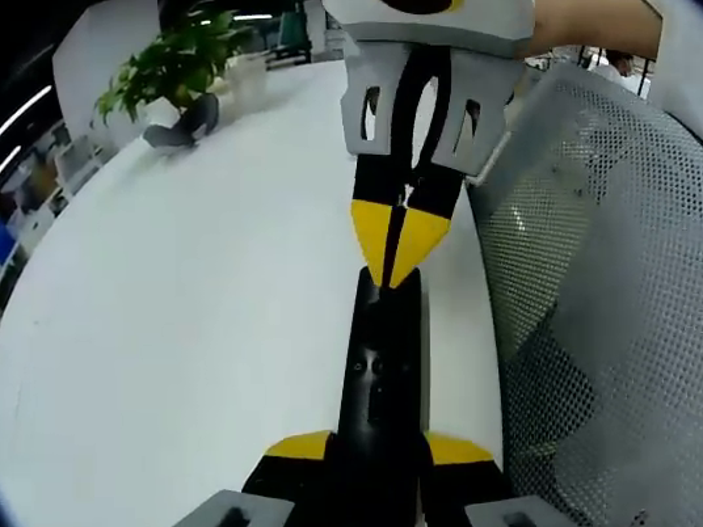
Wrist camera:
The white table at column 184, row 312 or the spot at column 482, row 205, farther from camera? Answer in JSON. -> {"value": "spot at column 482, row 205"}
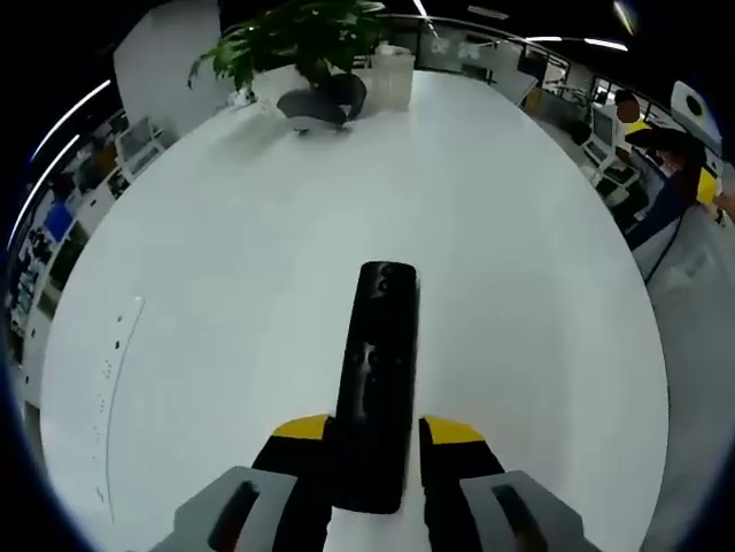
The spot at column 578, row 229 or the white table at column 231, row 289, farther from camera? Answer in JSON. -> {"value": "spot at column 578, row 229"}
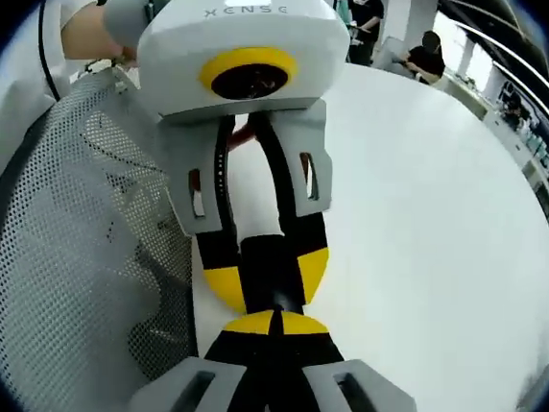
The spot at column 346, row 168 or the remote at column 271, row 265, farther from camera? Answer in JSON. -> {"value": "spot at column 346, row 168"}
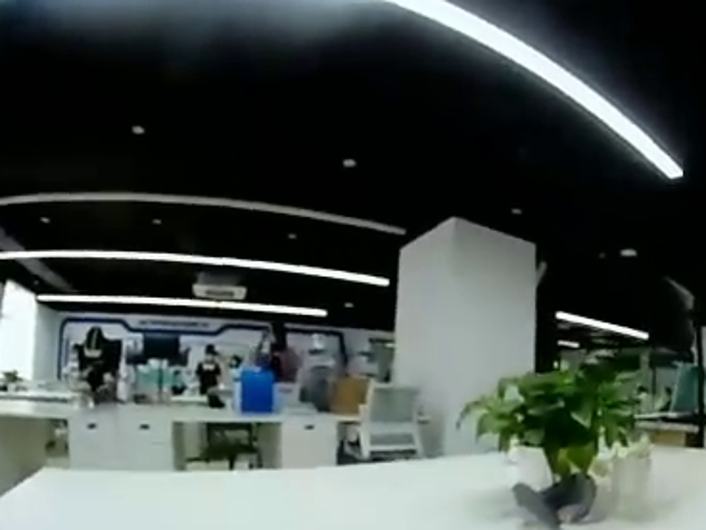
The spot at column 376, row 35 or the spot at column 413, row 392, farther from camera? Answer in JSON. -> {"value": "spot at column 413, row 392"}
